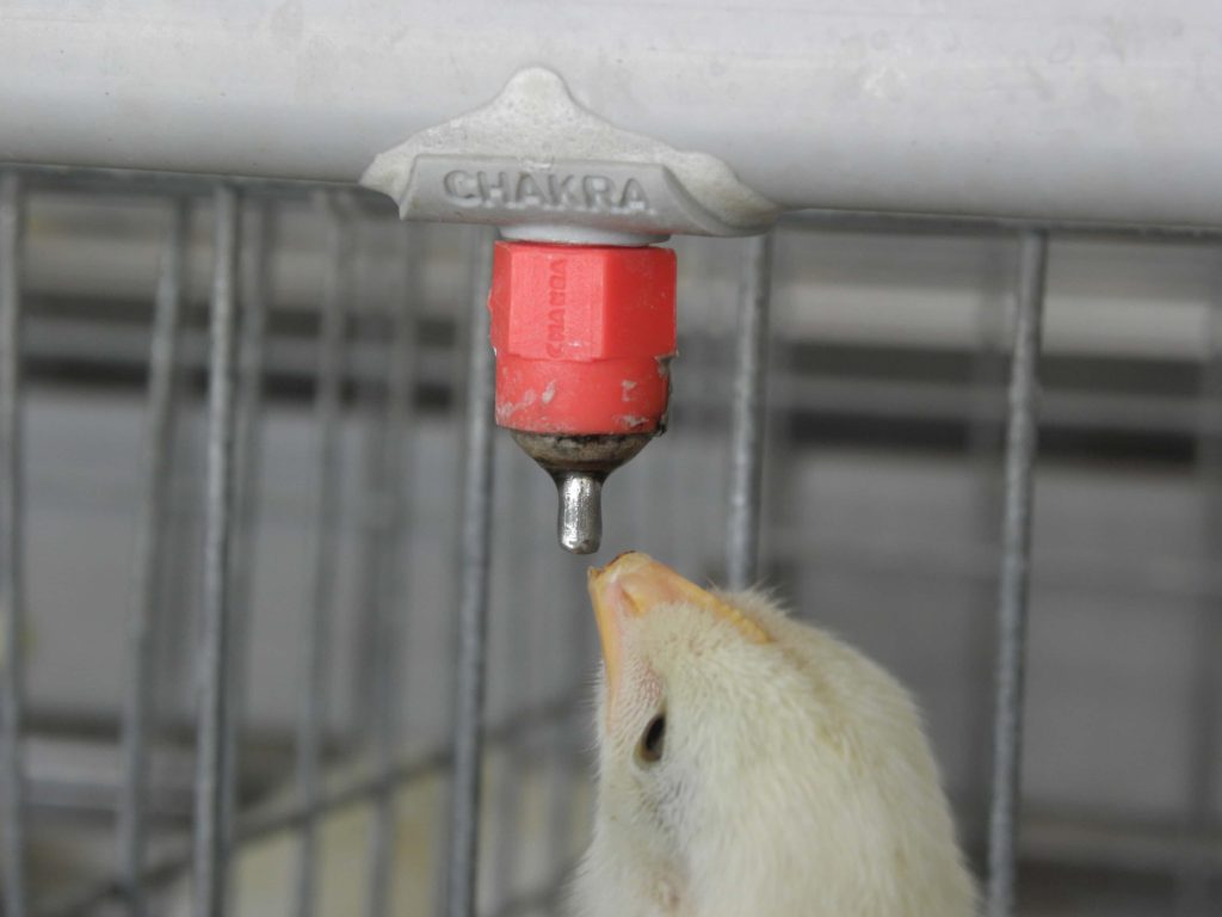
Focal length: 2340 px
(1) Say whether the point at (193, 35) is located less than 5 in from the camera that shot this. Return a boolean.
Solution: False
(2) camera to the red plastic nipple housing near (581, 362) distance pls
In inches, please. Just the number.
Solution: 11.3
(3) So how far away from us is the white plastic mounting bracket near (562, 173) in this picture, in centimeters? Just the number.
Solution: 27.7
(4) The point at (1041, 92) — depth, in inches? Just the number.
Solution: 10.4
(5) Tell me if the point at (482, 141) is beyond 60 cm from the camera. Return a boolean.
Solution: False
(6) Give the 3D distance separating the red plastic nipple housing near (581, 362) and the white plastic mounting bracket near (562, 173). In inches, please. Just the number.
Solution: 1.0
